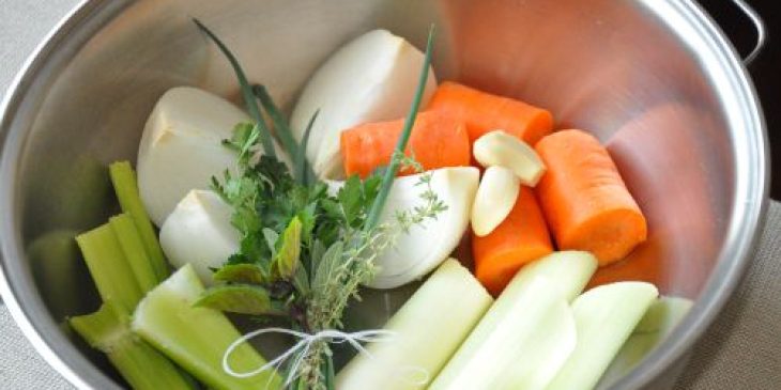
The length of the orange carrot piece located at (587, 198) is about 7.0cm.
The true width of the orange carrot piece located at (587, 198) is 4.1cm.
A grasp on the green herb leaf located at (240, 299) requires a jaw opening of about 1.3cm.
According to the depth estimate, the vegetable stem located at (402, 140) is 66.0cm from the camera.
